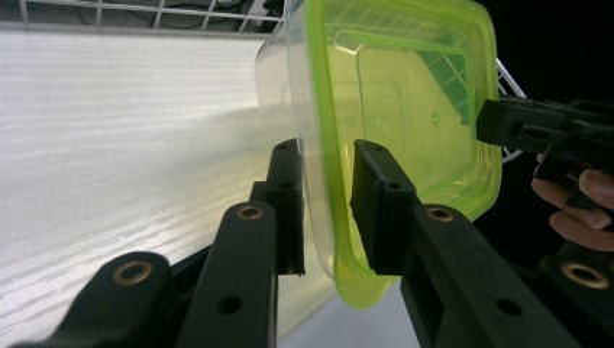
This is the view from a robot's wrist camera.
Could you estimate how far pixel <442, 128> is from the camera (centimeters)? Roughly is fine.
Approximately 20 cm.

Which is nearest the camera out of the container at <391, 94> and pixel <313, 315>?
the container at <391, 94>

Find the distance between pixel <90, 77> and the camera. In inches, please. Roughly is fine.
I'd say 13 in.

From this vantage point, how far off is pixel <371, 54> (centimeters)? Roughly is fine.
It's roughly 17 cm from the lens.

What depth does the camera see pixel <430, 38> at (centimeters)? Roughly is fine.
Its depth is about 18 cm.

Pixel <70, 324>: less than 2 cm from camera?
nope

